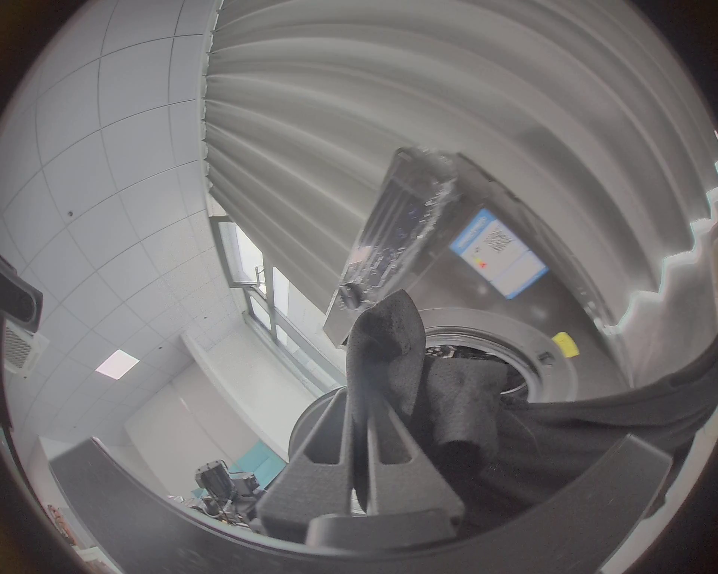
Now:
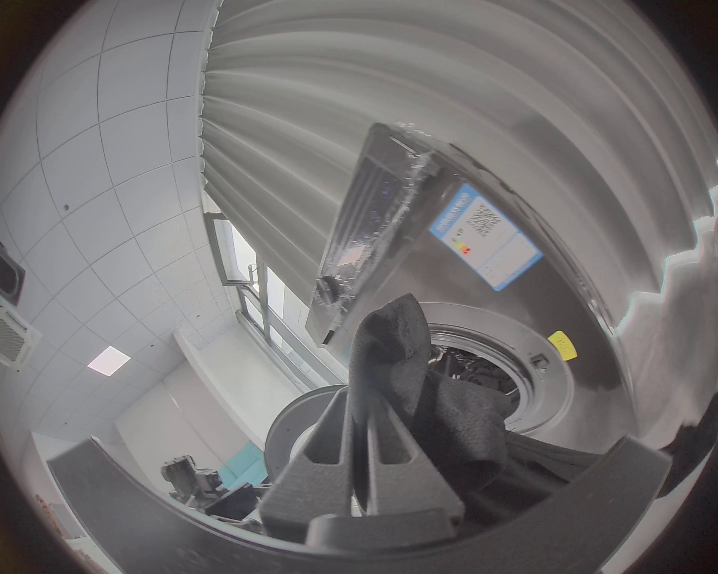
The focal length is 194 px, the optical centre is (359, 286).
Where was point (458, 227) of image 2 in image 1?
[476, 245]
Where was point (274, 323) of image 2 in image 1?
[281, 323]
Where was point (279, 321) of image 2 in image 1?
[286, 321]
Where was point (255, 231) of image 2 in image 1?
[263, 234]
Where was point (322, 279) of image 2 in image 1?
[345, 286]
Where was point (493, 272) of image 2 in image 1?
[505, 283]
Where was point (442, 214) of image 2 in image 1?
[463, 234]
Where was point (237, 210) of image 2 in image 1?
[243, 213]
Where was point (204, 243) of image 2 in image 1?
[210, 246]
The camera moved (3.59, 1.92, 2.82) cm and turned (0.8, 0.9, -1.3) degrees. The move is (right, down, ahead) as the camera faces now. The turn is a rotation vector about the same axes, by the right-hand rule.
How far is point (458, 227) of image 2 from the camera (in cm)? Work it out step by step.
In image 1: (476, 245)
Lens distortion: too large to triangulate
Depth by eye ~ 19.0 cm
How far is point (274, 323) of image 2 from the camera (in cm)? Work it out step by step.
In image 1: (281, 323)
Lens distortion: small
With the camera's turn undone = (281, 323) rotated by (-0.8, -0.9, 1.3) degrees = (276, 324)
Disparity in x = 276 - 274 = 2 px, too small to triangulate
Depth by eye ~ 273.8 cm
